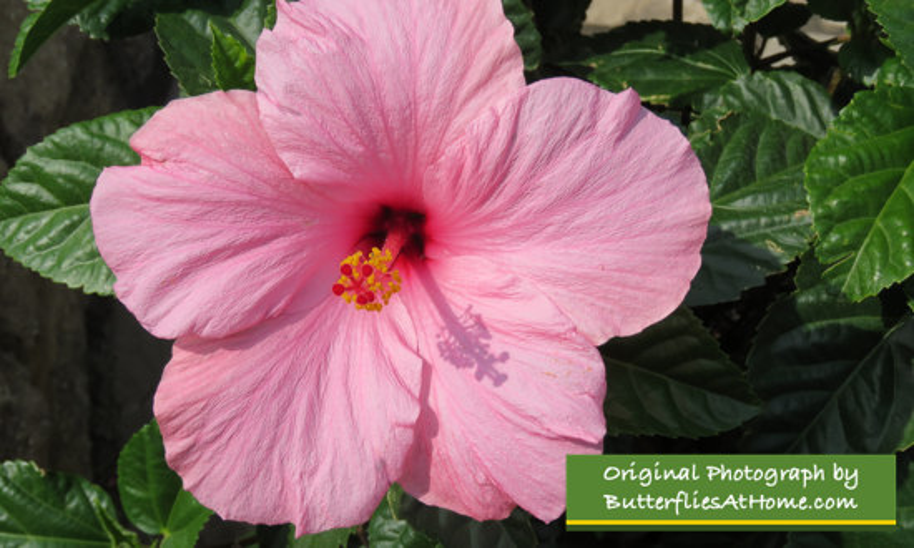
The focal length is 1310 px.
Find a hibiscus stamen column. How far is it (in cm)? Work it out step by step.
Pixel: (376, 266)
Edges: (353, 303), (409, 215)
Size in pixels = sqrt((409 - 353)**2 + (303 - 215)**2) = 104 px
True size ~ 2.4 cm
Distance = focal length * true size / size in pixels = 1310 * 2.4 / 104 = 30.2 cm
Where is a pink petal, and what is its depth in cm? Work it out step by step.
Pixel: (575, 205)
Edges: (449, 148), (698, 261)
Size in pixels = sqrt((698 - 449)**2 + (261 - 148)**2) = 273 px
True size ~ 5.9 cm
Distance = focal length * true size / size in pixels = 1310 * 5.9 / 273 = 28.3 cm
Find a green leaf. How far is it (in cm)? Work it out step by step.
Pixel: (750, 203)
Edges: (735, 299), (763, 117)
Size in pixels = sqrt((763 - 735)**2 + (299 - 117)**2) = 184 px
True size ~ 4.9 cm
Distance = focal length * true size / size in pixels = 1310 * 4.9 / 184 = 34.9 cm
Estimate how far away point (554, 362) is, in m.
0.288
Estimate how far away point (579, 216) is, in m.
0.283
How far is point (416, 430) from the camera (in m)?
0.293
